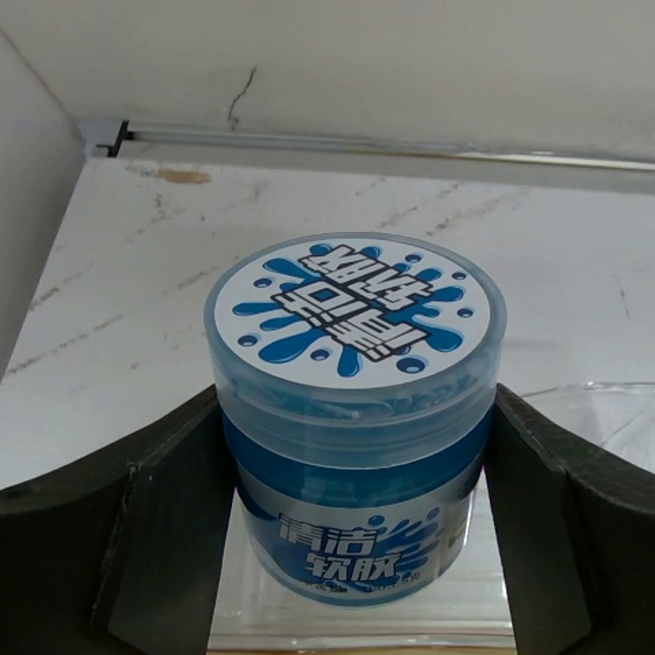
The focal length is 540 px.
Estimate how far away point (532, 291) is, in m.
0.262
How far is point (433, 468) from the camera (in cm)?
10.0
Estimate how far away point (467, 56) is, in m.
0.257
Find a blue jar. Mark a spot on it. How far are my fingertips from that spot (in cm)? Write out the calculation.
Where the fingertips would meet: pixel (363, 393), depth ≈ 14.9 cm
Blue jar: pixel (355, 341), depth ≈ 9.7 cm
Ahead = object depth - fingertip depth = 9.7 - 14.9 = -5.2 cm
Right of the fingertips ≈ 0.1 cm
Down from the fingertips ≈ -1.5 cm
Distance = √(ahead² + right² + down²) = √((-5.2)² + 0.1² + (-1.5)²) = 5.4 cm
